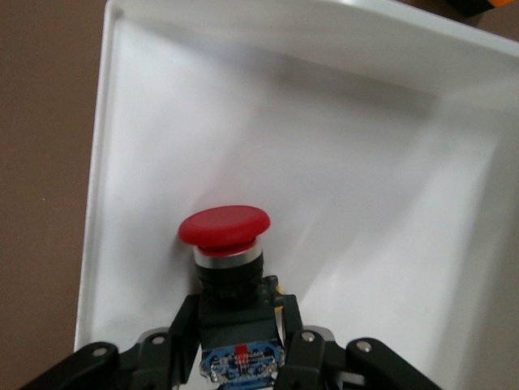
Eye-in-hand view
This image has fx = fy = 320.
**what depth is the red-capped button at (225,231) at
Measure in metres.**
0.125 metres

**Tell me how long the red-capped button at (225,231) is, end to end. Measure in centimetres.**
3.6 centimetres

